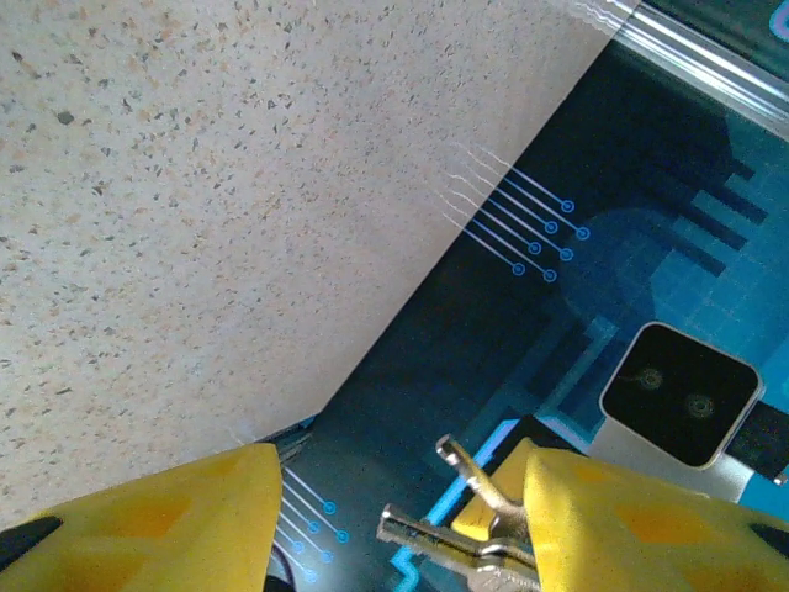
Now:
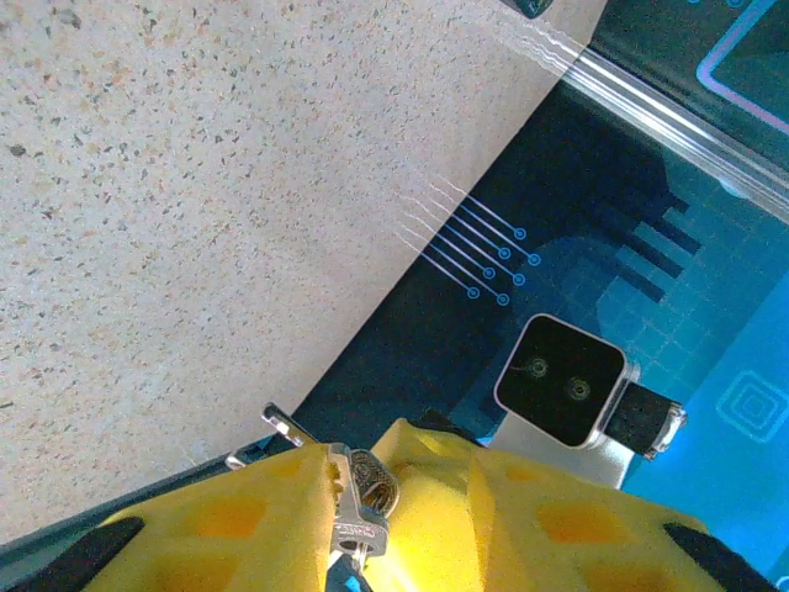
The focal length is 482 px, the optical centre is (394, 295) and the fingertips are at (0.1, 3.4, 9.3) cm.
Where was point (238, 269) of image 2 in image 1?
[288, 247]
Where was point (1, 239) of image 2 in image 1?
[51, 218]
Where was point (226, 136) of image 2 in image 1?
[279, 101]
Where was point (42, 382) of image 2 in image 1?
[98, 367]
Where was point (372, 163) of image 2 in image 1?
[423, 131]
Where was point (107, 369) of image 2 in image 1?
[160, 353]
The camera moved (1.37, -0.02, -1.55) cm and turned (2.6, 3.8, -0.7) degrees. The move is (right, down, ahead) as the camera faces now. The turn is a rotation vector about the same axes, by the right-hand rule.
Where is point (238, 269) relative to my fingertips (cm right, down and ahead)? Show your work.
Same point in image 1: (288, 247)
Lens distortion: small
Corrected for the turn = (288, 247) rotated by (-2.6, -3.8, 0.7) degrees = (255, 267)
Shift in x = 255 − 238 = 17 px
Pixels from centre = 255 − 394 = -139 px
Depth = (focal length × move right − pixels from centre × move ahead) ÷ shift = (482 × 1.37 − (-139) × (-1.55)) ÷ 17 = (660.34 − 215.45) ÷ 17 = 444.89 ÷ 17 = 26.2 cm
Right of the camera = (x − centre x) × depth ÷ focal length = (238 − 394) × 26.2 ÷ 482 = -8.5 cm
Down from the camera = (y − centre y) × depth ÷ focal length = (269 − 295) × 26.2 ÷ 482 = -1.4 cm
Offset = (right, down, depth) − fingertips = (-8.5, -1.4, 26.2) − (0.1, 3.4, 9.3) = (-8.6, -4.8, 16.9) cm
Between the fingers? no
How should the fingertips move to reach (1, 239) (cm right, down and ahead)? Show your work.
Same point in image 1: (51, 218)
Lens distortion: small
Corrected for the turn = (51, 218) rotated by (-2.6, -3.8, 0.7) degrees = (4, 232)
Shift in y = 232 − 239 = -7 px, too small to triangulate
Depth by eye ≈ 13.7 cm
Right of the camera = (x − centre x) × depth ÷ focal length = (1 − 394) × 13.7 ÷ 482 = -11.2 cm
Down from the camera = (y − centre y) × depth ÷ focal length = (239 − 295) × 13.7 ÷ 482 = -1.6 cm
Offset = (right, down, depth) − fingertips = (-11.2, -1.6, 13.7) − (0.1, 3.4, 9.3) = (-11.3, -5.0, 4.4) cm
Between the fingers? no
